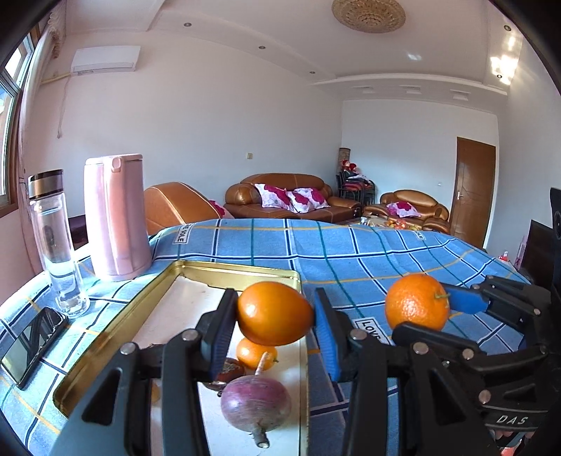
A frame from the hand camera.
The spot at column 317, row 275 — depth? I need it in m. 0.394 m
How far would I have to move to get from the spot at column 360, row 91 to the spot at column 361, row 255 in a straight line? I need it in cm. 448.7 cm
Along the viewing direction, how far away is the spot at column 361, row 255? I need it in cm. 45.4 cm
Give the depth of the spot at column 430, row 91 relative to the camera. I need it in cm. 234.4 cm
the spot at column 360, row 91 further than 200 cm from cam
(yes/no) Yes
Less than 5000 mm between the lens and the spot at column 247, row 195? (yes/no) Yes
